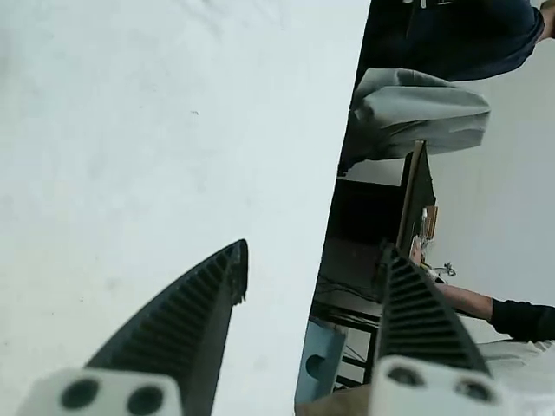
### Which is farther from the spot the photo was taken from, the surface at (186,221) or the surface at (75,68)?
the surface at (186,221)

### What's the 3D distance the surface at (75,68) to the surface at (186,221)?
10.4 cm

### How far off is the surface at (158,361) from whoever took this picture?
8.6 cm

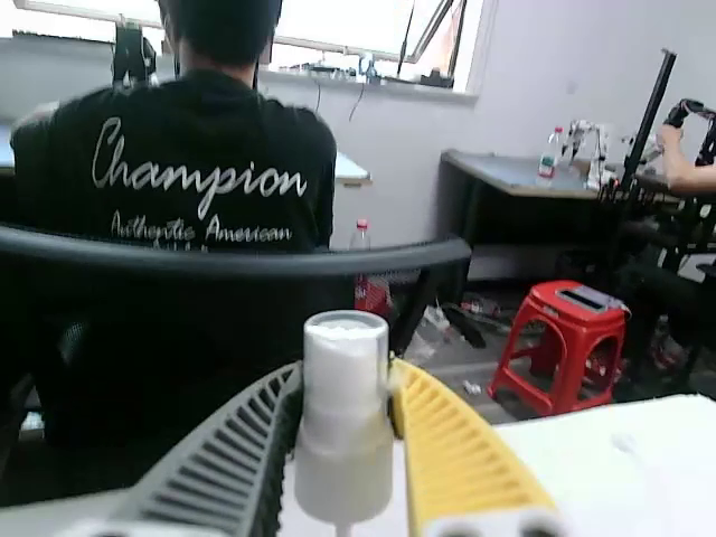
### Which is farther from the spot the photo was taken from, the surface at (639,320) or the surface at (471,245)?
the surface at (471,245)

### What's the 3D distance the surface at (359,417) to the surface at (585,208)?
239.5 cm

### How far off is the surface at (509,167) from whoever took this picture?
210.4 cm

